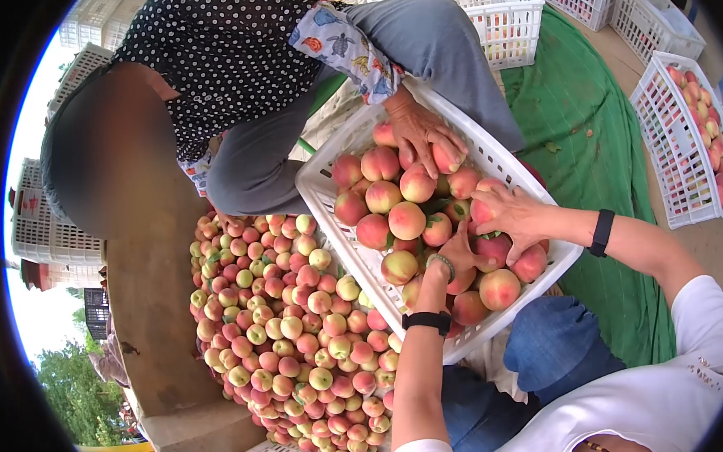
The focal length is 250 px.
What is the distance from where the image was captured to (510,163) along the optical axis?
366mm

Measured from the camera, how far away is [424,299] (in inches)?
13.43

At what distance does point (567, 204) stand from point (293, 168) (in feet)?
2.466

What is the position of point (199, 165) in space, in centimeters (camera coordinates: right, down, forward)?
(-51.9, -18.7, 65.6)

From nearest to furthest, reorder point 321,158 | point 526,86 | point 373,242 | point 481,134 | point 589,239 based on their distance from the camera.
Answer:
point 589,239, point 481,134, point 373,242, point 321,158, point 526,86

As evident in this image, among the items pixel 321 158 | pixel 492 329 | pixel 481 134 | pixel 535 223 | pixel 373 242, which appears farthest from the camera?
pixel 321 158

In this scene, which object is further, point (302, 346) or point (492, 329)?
point (302, 346)

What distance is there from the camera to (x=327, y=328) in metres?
0.700

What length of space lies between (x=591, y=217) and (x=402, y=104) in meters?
0.379

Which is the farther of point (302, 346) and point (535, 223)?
point (302, 346)

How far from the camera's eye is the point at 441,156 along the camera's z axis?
44.2 cm

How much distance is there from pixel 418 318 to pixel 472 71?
395mm

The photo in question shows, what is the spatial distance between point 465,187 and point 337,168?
28.4 centimetres

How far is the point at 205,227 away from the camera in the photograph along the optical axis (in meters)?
0.979

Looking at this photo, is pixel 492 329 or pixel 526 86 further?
pixel 526 86

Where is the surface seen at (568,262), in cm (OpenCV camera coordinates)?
(32.7, 6.1, 29.4)

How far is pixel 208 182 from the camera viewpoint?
0.403 metres

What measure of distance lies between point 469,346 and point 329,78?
68.2 centimetres

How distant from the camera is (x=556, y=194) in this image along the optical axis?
55.0 centimetres

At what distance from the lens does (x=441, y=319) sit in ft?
1.036

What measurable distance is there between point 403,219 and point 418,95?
0.889ft

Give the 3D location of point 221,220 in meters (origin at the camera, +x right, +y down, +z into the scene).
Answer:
(-0.561, -0.022, 0.885)

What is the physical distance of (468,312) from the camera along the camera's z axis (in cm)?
41.1
